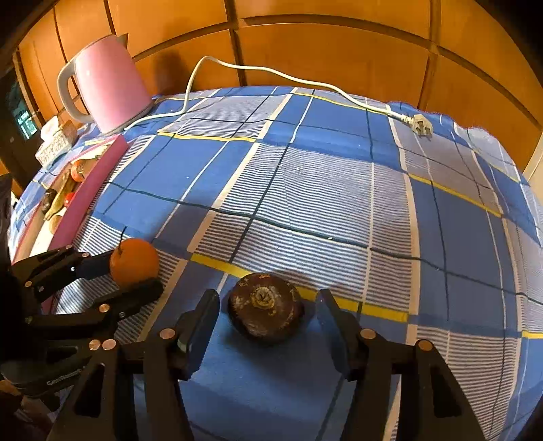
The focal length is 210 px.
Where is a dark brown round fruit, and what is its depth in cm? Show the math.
Position in the image: (264, 304)
Edges: (230, 290), (299, 324)
Apparent span = sqrt((299 - 230)**2 + (324 - 290)**2) = 77 px
Real span ~ 4.3 cm
Depth = focal length * real span / apparent span = 210 * 4.3 / 77 = 11.7 cm
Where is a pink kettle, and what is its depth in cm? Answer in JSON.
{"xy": [115, 97], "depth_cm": 26.5}
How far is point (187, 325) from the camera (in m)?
0.08
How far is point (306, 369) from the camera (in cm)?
10.2
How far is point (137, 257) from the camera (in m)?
0.12
